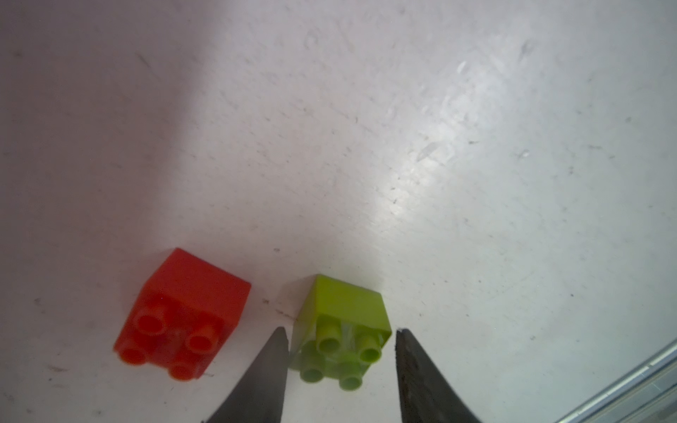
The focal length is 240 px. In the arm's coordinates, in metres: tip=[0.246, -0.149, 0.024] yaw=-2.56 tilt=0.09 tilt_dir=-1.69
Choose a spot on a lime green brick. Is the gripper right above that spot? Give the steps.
Lime green brick: pixel (342, 333)
Going straight down, the gripper lands at: (339, 342)
Offset right in the image ≈ 0.001 m
Offset up in the image ≈ 0.010 m
Image right, in the arm's axes = (cos(yaw), sin(yaw)) = (cos(-2.56), sin(-2.56)) = (-0.836, -0.549)
Image up, in the arm's axes = (-sin(yaw), cos(yaw)) = (0.549, -0.836)
Move = offset right × image right + offset up × image up = 0.001 × (-0.836, -0.549) + 0.010 × (0.549, -0.836) = (0.005, -0.009) m
New position = tip + move = (0.246, -0.149) + (0.005, -0.009) = (0.251, -0.158) m
Length of the move = √(0.005² + (-0.009)²) = 0.010 m
Lined up (within 0.02 m)? 0.010 < 0.02, so yes
